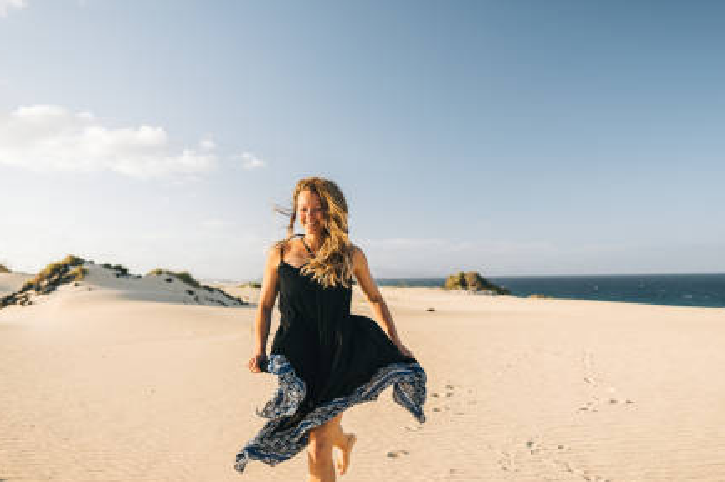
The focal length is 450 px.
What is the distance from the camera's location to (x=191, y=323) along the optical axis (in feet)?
55.4

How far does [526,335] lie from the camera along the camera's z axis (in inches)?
527

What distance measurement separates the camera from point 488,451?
5348 millimetres

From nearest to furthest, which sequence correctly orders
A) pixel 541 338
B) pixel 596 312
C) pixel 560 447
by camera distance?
1. pixel 560 447
2. pixel 541 338
3. pixel 596 312

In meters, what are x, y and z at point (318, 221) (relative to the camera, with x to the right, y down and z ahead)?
(-0.30, -0.12, 3.14)

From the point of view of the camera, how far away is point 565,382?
8.43 m

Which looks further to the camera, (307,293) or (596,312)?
(596,312)

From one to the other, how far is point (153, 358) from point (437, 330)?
8.67 m

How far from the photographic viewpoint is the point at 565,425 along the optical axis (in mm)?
6155

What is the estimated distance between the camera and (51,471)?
4.73 metres

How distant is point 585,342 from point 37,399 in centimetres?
1258

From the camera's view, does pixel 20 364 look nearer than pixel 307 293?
No

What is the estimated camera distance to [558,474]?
4.62 meters

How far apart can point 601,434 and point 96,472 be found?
6.15 meters

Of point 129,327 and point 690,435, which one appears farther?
point 129,327

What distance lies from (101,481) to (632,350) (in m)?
11.3

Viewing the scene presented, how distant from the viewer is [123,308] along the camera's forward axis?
62.1 ft

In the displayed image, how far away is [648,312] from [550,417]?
51.9 feet

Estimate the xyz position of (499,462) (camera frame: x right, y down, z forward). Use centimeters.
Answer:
(156, 254, 497)

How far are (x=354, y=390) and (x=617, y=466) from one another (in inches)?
146

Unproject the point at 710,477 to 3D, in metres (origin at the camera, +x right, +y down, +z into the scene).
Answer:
(3.54, 2.42, 4.45)

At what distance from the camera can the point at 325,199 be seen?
10.3 ft

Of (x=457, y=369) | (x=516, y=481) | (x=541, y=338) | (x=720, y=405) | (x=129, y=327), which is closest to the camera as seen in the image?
(x=516, y=481)
